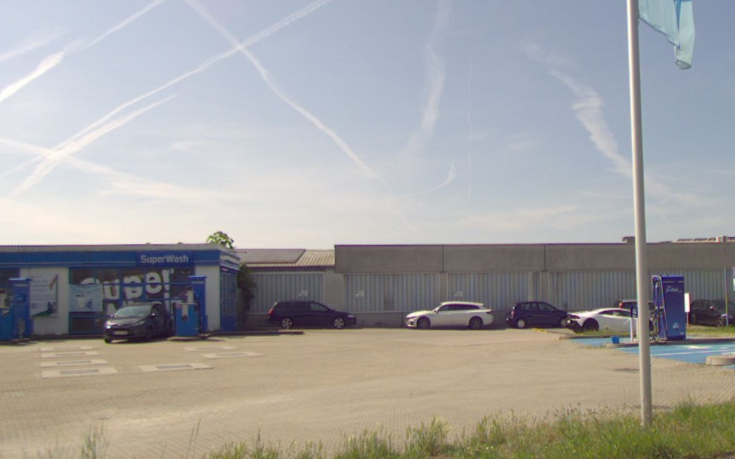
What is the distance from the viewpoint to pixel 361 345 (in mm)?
25829

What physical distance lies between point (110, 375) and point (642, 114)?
13.3 metres

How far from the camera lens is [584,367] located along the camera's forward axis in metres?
17.5

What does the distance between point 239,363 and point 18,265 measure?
1824 centimetres

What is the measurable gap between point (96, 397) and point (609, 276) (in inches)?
1348

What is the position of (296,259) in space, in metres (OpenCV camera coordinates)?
(-4.21, 1.77, 44.64)

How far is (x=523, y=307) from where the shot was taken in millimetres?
39184

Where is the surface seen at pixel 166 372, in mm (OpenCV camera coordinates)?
(-4511, 3135, 16711)

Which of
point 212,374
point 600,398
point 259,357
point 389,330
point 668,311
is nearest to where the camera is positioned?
point 600,398

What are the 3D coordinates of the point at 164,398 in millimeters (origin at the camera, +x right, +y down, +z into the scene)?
(-3542, 2865, 12979)

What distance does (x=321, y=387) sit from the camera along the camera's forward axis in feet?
44.8

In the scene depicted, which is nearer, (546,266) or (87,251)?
(87,251)

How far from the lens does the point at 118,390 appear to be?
1393 cm

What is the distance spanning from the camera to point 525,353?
72.8 ft

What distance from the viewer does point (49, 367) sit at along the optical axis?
18597mm

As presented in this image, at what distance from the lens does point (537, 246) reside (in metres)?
41.4

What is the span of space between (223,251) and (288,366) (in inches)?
649

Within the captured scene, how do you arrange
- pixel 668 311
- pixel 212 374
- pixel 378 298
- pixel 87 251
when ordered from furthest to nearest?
pixel 378 298, pixel 87 251, pixel 668 311, pixel 212 374

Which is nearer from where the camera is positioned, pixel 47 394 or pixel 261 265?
pixel 47 394

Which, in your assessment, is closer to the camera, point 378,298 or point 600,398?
point 600,398

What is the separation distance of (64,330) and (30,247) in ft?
12.3

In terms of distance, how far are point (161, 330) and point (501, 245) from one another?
19914 millimetres

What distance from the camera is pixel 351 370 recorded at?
16.9 meters
